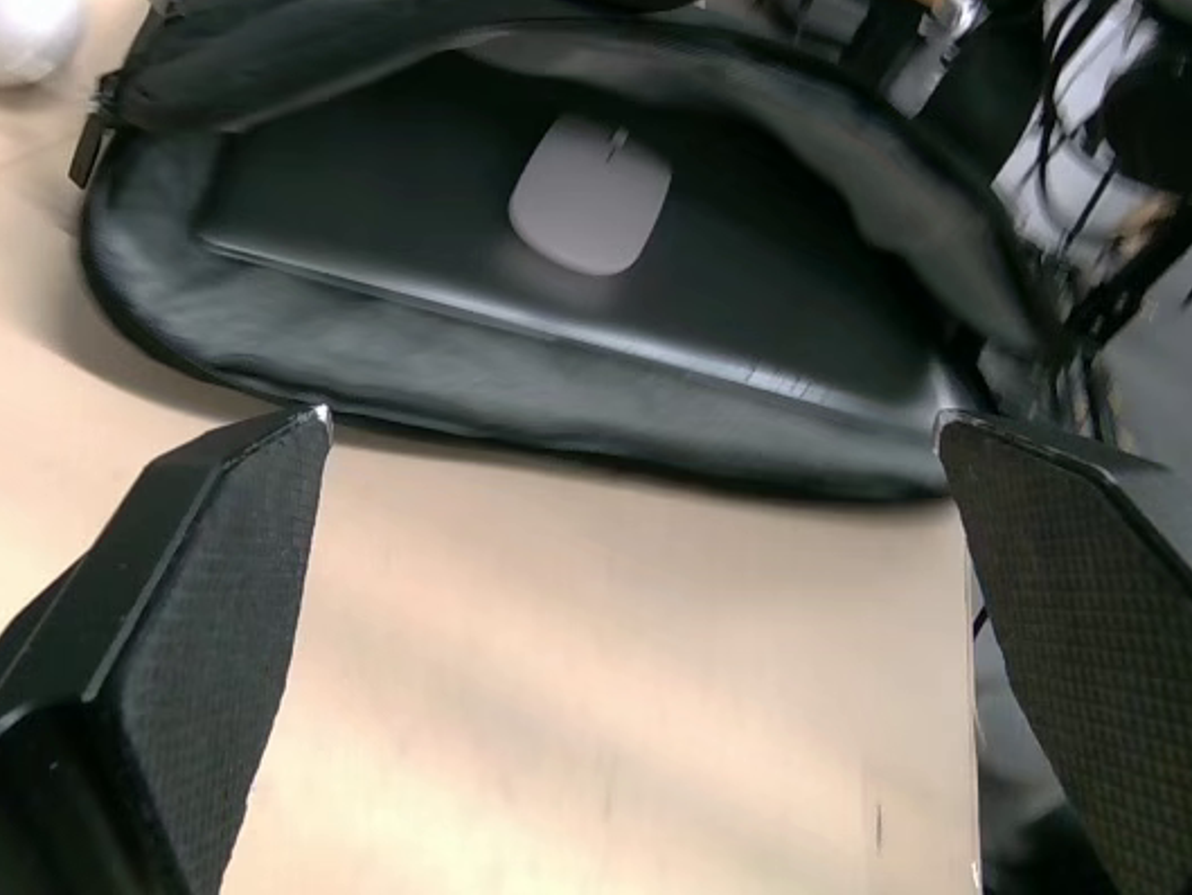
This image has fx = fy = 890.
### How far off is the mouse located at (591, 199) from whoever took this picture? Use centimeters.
around 34 cm

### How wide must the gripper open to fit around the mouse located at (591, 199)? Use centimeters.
around 5 cm

